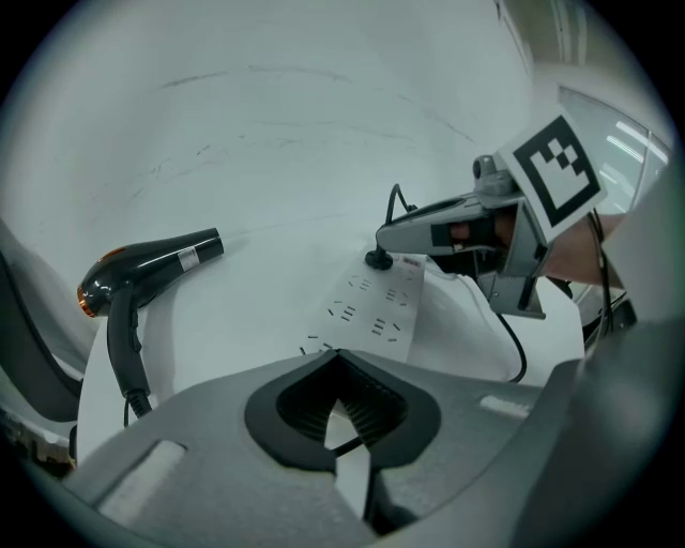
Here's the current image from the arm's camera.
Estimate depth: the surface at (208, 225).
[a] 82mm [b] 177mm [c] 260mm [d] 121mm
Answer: [c] 260mm
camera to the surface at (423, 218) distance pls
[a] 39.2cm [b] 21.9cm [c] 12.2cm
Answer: [c] 12.2cm
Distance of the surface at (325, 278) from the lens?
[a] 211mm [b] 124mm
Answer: [a] 211mm
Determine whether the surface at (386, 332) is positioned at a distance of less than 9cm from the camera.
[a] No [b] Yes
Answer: [a] No
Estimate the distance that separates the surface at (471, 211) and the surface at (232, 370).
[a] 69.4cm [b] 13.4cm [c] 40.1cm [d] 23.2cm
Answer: [d] 23.2cm
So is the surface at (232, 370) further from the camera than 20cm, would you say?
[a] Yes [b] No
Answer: [b] No
